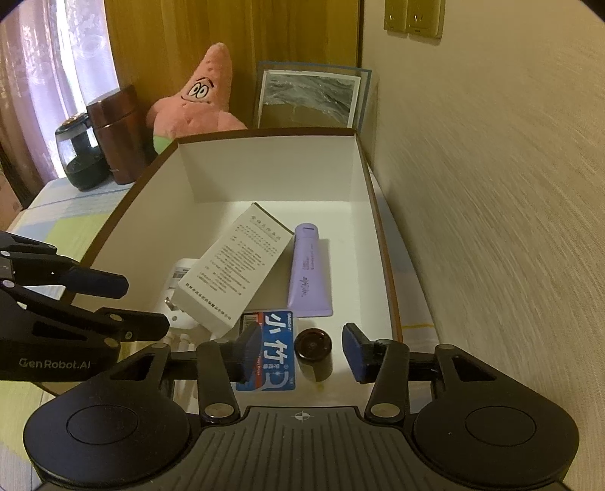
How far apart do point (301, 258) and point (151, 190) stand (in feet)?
0.636

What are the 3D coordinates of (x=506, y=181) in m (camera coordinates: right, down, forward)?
(0.144, -0.057, 0.155)

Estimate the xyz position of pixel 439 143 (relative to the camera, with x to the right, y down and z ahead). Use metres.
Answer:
(0.139, -0.119, 0.242)

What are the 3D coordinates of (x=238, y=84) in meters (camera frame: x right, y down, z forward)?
(-0.124, -0.350, 0.469)

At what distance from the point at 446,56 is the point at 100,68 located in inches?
64.46

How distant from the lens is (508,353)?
15.7 cm

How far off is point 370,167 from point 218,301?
395mm

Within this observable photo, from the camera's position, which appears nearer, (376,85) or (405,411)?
(405,411)

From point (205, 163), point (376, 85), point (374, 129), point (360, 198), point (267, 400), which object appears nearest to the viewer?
point (267, 400)

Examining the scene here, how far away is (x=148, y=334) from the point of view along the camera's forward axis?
151 millimetres

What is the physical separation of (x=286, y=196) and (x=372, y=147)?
200 millimetres

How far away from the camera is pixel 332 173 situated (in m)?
0.371

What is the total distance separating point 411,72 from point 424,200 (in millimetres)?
161

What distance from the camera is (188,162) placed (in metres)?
0.363

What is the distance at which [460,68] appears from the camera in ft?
0.566

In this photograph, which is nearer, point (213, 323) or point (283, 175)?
point (213, 323)

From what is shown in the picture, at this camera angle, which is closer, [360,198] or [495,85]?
[495,85]

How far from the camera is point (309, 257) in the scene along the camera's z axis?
31.0cm

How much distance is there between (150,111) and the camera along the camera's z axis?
45.1 centimetres

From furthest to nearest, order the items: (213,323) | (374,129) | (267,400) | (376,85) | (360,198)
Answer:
1. (374,129)
2. (376,85)
3. (360,198)
4. (213,323)
5. (267,400)

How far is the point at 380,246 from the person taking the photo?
0.645ft

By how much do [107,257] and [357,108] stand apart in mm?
411

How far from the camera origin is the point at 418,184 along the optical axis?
0.305 metres
